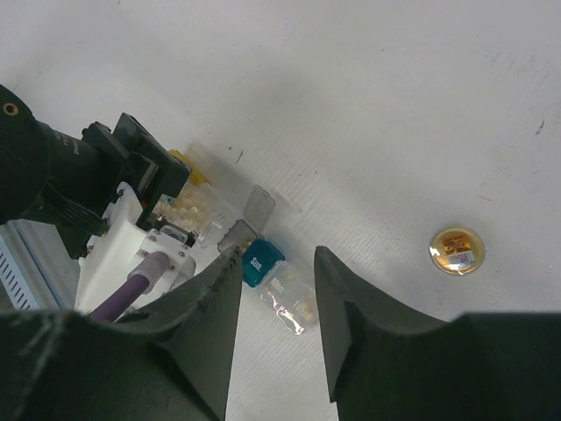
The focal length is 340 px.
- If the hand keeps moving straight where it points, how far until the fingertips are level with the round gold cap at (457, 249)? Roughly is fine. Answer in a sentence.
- Moving straight along its axis, the tool tip reaches the level of the round gold cap at (457, 249) after 6 cm.
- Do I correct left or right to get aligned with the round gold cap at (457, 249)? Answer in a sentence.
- The round gold cap at (457, 249) lies to the gripper's right.
